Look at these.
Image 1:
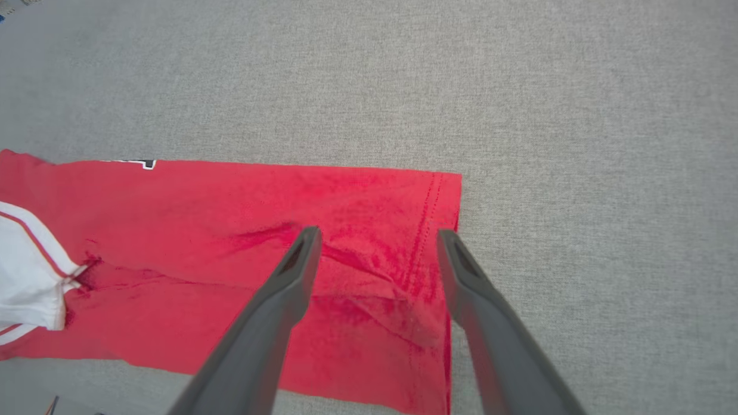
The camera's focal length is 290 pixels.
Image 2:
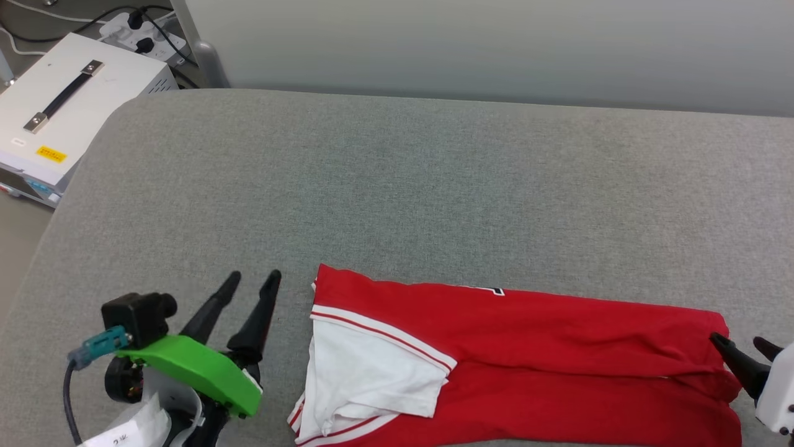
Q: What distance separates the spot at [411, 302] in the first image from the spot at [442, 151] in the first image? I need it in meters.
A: roughly 0.095 m
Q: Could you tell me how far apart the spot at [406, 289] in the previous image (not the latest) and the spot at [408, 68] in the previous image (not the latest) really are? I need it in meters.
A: roughly 0.152 m
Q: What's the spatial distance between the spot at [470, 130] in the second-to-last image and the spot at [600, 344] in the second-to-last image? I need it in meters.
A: roughly 0.140 m
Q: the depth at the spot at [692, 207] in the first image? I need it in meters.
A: roughly 0.155 m
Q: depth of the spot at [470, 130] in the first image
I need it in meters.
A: roughly 0.188 m
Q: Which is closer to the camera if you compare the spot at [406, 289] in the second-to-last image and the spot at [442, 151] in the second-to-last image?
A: the spot at [406, 289] in the second-to-last image
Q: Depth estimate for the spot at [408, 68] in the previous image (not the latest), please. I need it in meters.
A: roughly 0.207 m
